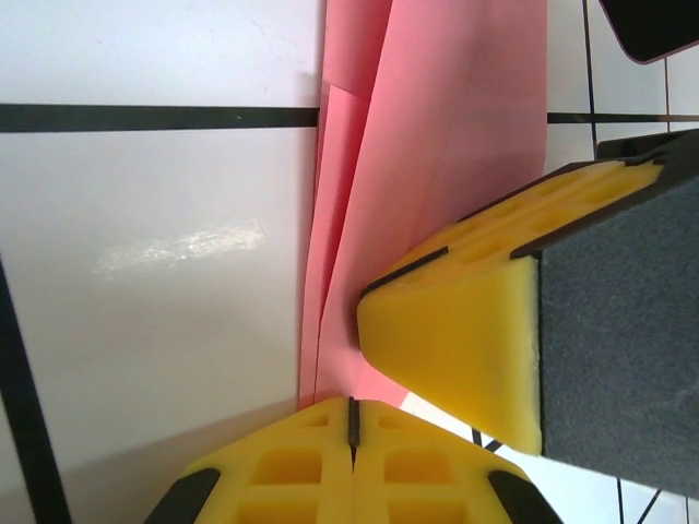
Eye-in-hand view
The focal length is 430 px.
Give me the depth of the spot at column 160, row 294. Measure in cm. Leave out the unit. 7.3
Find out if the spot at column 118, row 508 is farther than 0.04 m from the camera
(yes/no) Yes
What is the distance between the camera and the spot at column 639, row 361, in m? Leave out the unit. 0.068
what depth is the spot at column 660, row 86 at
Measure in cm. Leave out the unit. 22.8
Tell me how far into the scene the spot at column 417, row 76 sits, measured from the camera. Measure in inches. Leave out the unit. 4.3
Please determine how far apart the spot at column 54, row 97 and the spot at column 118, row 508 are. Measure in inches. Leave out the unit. 2.5
